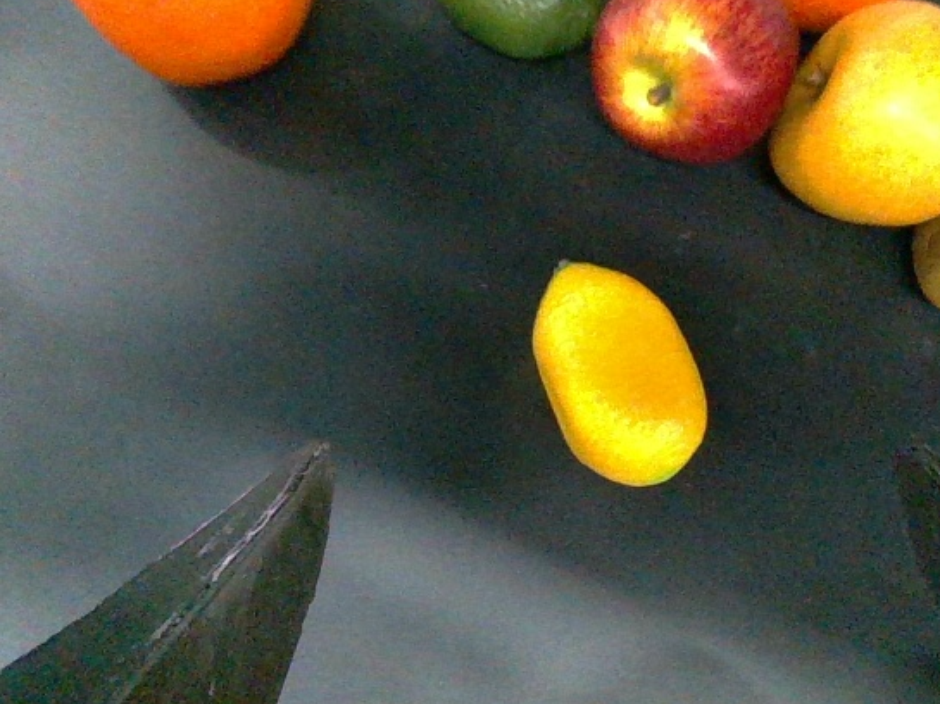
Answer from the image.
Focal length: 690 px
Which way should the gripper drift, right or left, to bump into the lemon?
right
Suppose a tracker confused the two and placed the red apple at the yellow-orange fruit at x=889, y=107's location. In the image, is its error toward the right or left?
right
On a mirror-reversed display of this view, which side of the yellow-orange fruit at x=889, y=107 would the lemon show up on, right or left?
right
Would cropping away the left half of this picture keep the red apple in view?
yes
